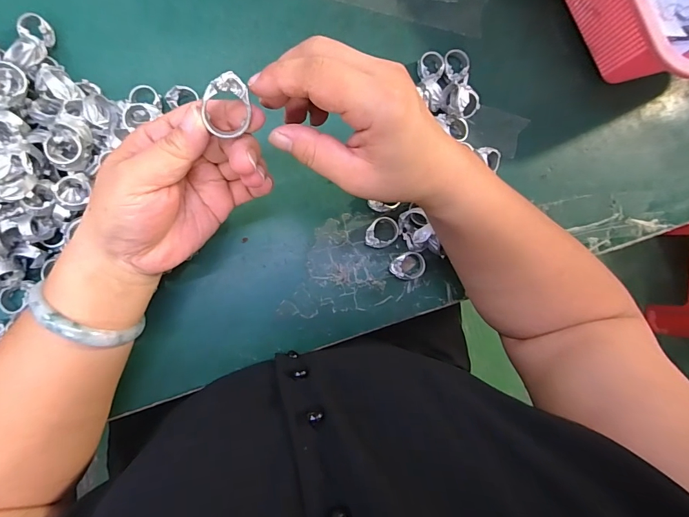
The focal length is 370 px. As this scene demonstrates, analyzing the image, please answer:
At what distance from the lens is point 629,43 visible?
0.333 m

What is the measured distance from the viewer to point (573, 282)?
0.919ft

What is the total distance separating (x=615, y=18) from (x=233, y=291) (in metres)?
0.409

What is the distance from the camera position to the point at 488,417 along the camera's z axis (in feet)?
0.727

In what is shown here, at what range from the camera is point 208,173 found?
0.737 ft

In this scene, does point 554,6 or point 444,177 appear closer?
point 444,177

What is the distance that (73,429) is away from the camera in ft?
0.756

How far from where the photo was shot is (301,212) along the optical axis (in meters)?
0.325

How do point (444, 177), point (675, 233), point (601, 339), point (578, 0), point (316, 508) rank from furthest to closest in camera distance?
point (675, 233)
point (578, 0)
point (601, 339)
point (444, 177)
point (316, 508)

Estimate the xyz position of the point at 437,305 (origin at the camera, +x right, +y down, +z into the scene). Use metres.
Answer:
(0.082, 0.042, 0.345)

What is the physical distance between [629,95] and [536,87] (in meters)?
0.110

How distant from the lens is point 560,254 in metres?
0.278

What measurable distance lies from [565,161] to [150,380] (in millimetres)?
427

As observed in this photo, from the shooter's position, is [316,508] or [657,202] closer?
[316,508]

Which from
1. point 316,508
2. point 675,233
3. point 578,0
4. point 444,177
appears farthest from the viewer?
point 675,233

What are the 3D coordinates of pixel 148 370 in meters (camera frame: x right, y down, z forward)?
(-0.158, 0.089, 0.289)

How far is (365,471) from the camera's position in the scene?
195 millimetres

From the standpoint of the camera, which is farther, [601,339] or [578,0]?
[578,0]

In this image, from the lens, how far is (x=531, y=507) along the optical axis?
0.590ft

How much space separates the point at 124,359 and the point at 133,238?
0.360ft

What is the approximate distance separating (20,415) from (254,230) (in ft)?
0.630

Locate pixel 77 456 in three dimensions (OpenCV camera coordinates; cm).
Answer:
(-17.9, 13.1, 24.0)

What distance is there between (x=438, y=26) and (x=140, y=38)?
27.6 centimetres
